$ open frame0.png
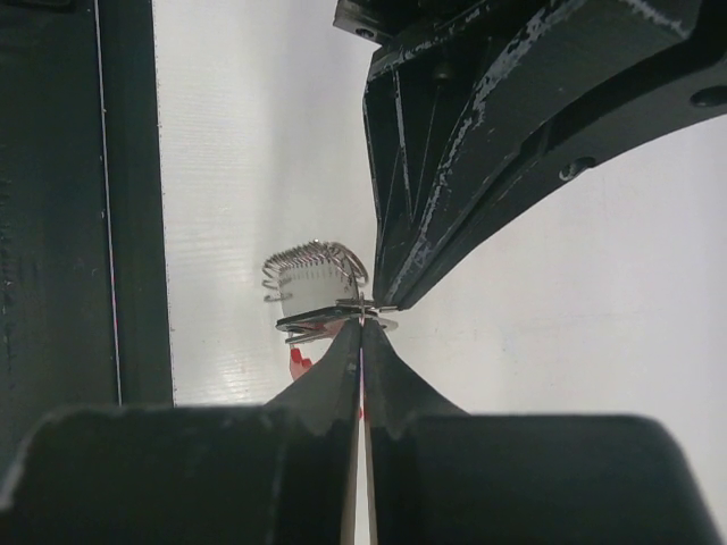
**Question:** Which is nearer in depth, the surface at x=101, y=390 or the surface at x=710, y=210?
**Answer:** The surface at x=101, y=390.

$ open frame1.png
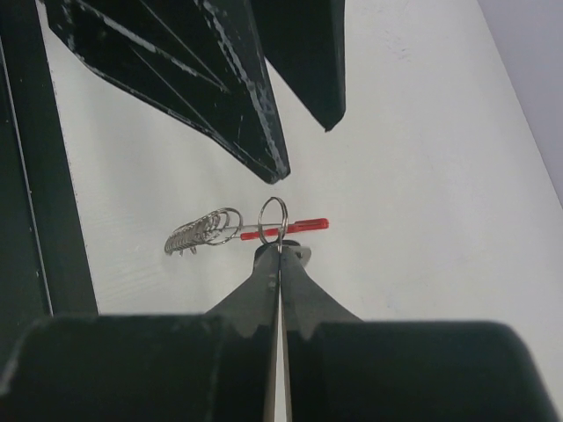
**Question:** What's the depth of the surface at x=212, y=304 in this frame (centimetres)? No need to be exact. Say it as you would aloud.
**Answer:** Thirty-four centimetres.

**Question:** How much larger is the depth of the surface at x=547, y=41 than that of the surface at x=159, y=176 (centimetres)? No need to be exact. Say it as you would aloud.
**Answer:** Twenty centimetres.

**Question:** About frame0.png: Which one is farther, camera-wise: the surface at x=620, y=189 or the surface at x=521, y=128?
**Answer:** The surface at x=620, y=189.

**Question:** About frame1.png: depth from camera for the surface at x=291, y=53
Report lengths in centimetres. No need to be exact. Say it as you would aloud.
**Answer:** Fourteen centimetres.

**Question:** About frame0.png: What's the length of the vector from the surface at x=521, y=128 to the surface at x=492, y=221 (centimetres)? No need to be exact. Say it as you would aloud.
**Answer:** Four centimetres.

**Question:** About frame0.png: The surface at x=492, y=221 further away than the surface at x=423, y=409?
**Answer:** Yes.

